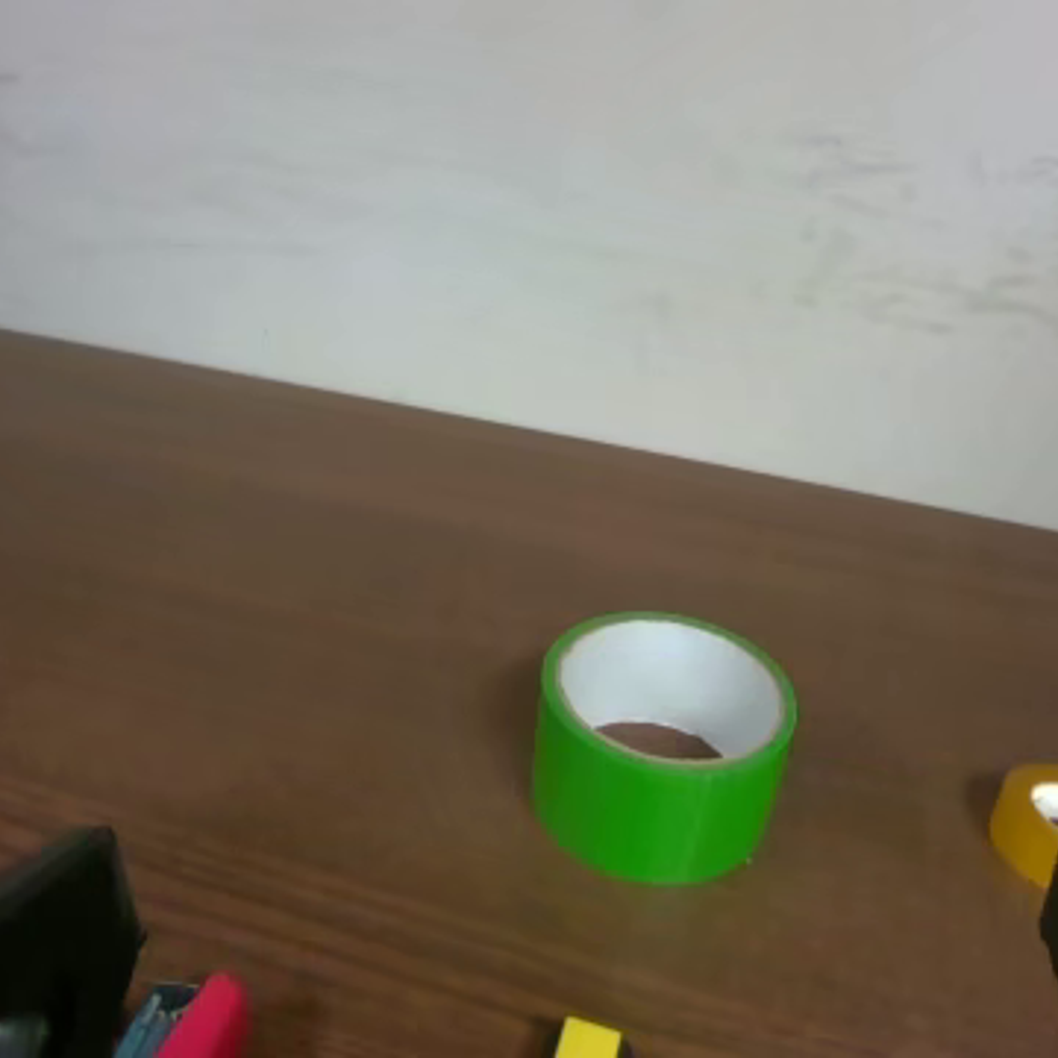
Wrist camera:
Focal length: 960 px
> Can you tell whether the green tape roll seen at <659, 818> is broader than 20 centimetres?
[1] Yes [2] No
[2]
